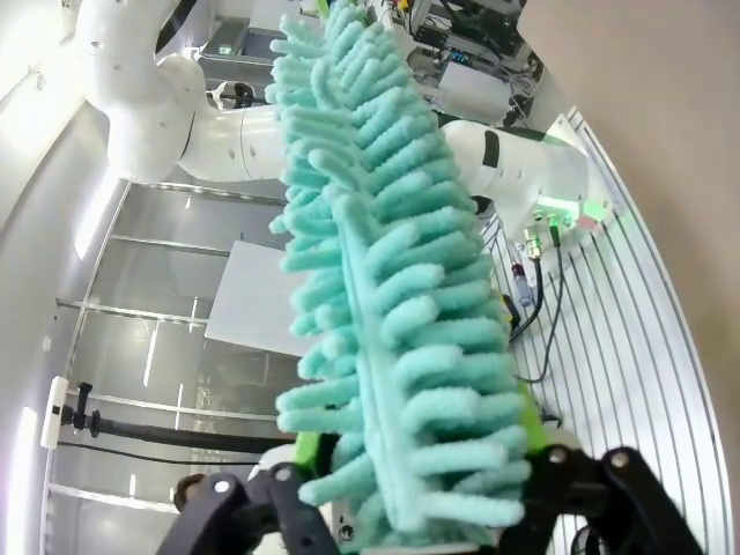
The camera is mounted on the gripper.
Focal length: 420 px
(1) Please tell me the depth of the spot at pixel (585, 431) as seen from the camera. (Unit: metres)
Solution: 0.556 m
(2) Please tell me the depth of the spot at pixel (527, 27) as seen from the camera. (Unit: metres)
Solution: 0.555 m
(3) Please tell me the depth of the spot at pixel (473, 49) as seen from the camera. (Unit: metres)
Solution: 1.749 m
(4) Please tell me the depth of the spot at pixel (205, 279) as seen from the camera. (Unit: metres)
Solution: 2.848 m
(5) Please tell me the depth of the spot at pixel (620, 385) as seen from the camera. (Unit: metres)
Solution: 0.503 m
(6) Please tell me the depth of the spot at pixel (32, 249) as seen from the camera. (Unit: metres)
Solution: 1.882 m
